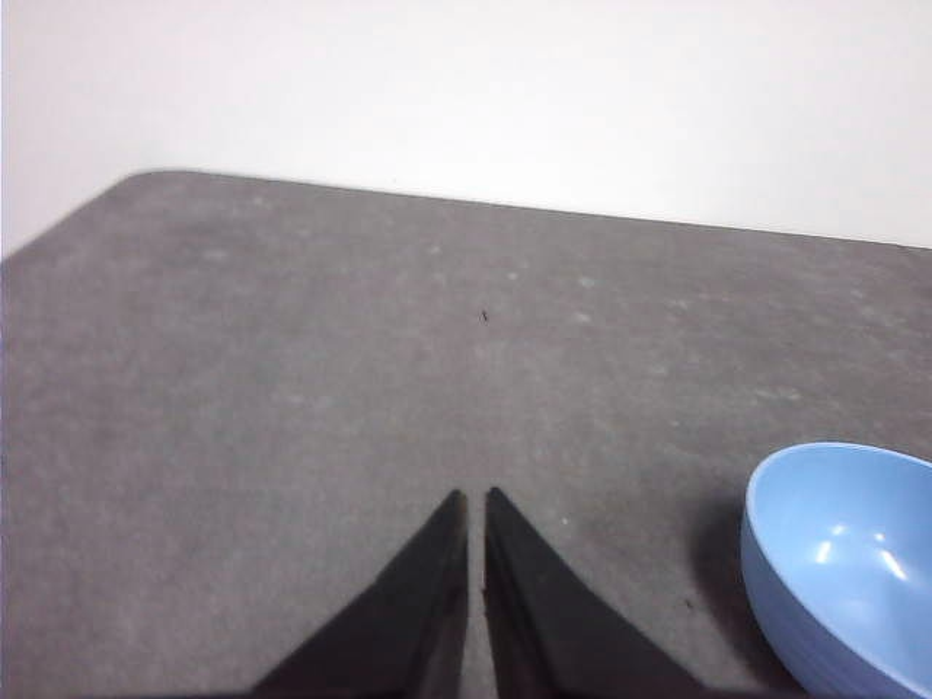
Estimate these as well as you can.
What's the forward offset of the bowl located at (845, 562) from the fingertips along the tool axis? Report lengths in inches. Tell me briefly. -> It's 5.5 inches.
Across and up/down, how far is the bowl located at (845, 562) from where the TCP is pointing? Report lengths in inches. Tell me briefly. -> Move 6.4 inches to the right and 4.8 inches down.
